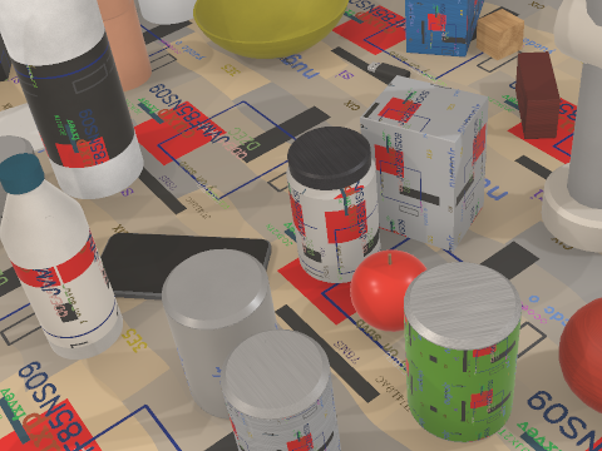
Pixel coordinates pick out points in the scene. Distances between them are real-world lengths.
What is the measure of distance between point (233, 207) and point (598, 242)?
0.322 meters

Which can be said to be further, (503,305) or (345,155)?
(345,155)

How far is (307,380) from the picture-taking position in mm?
507

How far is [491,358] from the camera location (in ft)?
1.778

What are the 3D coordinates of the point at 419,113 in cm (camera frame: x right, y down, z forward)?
(9.4, -8.9, 68.8)

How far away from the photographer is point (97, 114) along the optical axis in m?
0.784

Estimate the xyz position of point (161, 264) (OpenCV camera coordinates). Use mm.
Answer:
(-122, 34, 753)

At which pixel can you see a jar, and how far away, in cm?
(332, 202), 65.7 cm

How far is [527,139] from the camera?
0.838m

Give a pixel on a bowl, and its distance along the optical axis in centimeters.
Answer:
[272, 9], 105.8 centimeters

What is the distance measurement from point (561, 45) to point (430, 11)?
0.308m

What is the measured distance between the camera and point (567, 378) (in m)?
0.595

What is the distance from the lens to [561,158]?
81.2 centimetres

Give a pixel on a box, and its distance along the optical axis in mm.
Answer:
[428,159], 684 mm

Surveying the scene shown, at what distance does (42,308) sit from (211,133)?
1.013 feet

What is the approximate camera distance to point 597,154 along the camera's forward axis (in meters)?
0.674

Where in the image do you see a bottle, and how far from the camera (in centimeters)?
[57, 261], 62.2 centimeters

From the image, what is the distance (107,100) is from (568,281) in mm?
431

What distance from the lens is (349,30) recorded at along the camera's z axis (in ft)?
3.343
